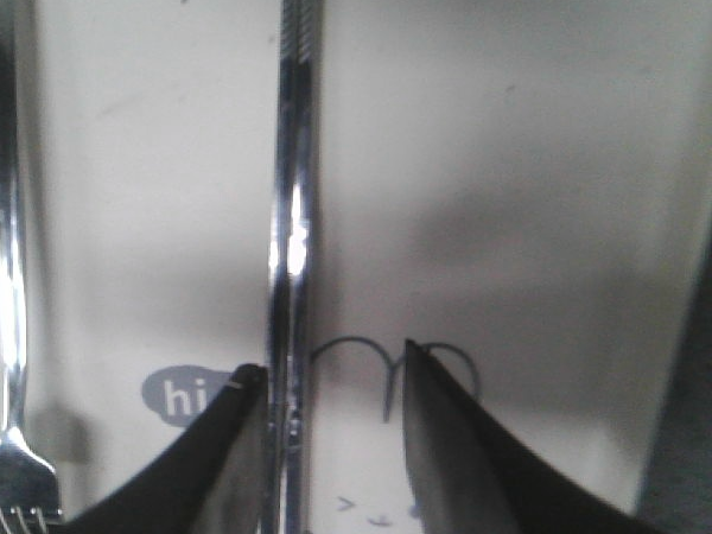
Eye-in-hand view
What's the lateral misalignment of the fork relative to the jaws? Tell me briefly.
Compared with the fingertips, the fork sits off to the side by 0.082 m left.
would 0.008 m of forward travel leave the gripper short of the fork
Yes.
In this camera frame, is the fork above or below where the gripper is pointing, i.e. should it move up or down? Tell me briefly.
In this camera frame, the fingers aim at the fork once they move down.
